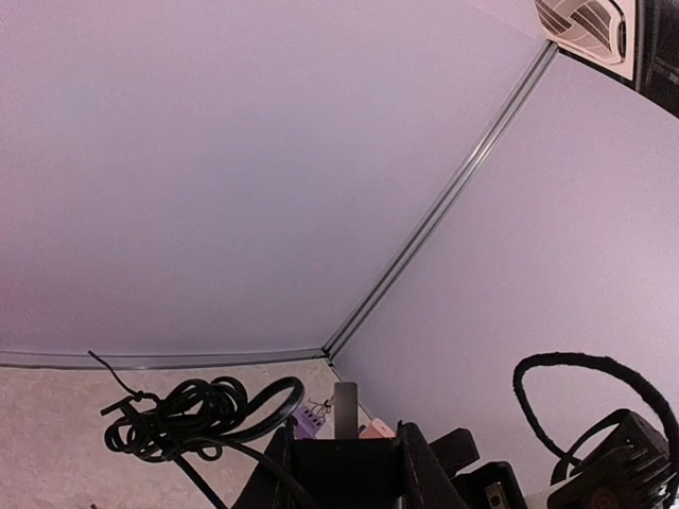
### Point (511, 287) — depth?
Approximately 717 mm

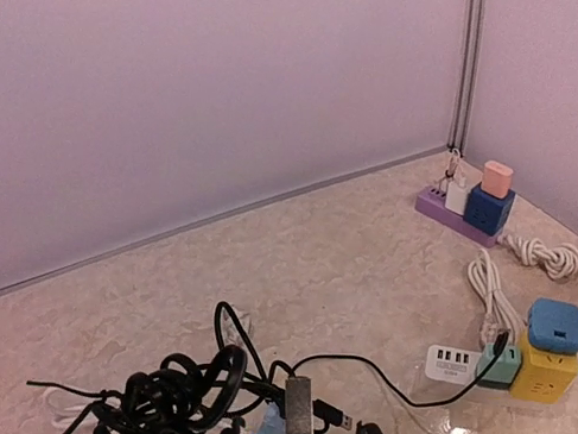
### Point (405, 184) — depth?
Approximately 792 mm

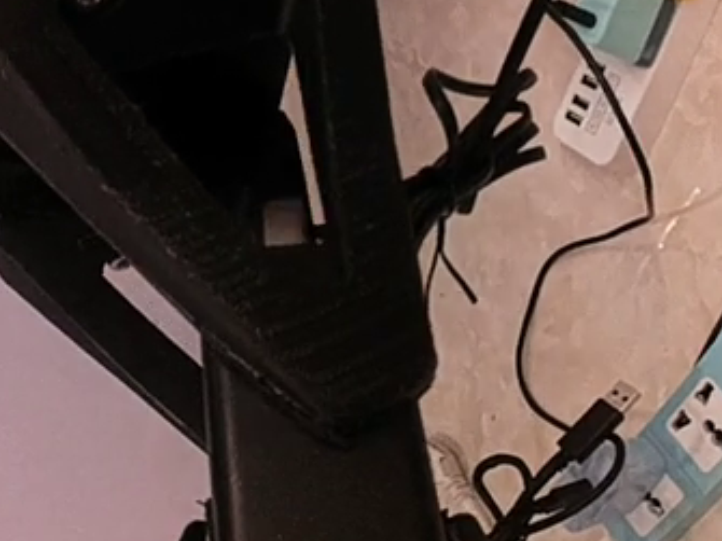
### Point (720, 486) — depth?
Approximately 330 mm

